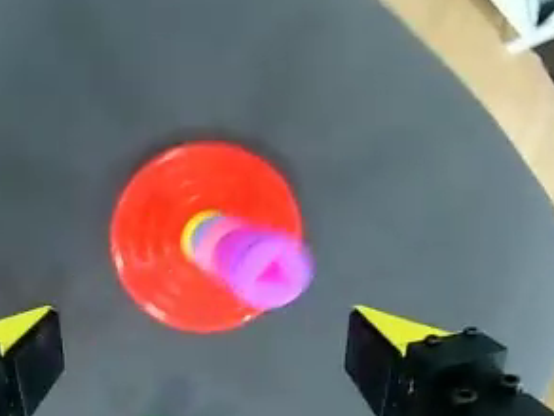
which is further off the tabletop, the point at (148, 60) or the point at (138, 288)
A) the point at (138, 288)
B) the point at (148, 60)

A)

